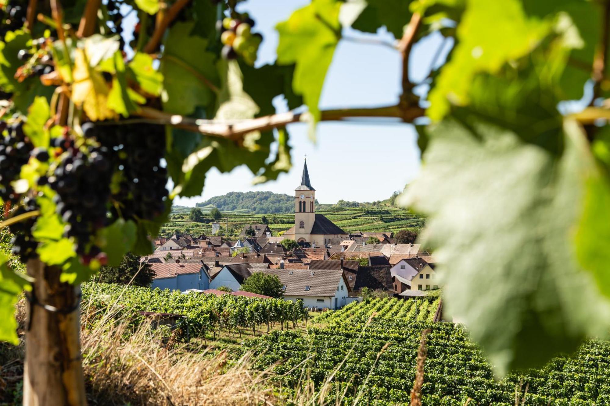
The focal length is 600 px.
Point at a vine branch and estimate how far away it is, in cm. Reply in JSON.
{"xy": [274, 119], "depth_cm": 78.0}
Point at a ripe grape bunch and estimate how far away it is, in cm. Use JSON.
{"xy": [81, 192], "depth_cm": 79.5}
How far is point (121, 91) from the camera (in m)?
0.794
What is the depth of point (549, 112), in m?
0.761
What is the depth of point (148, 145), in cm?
80.6
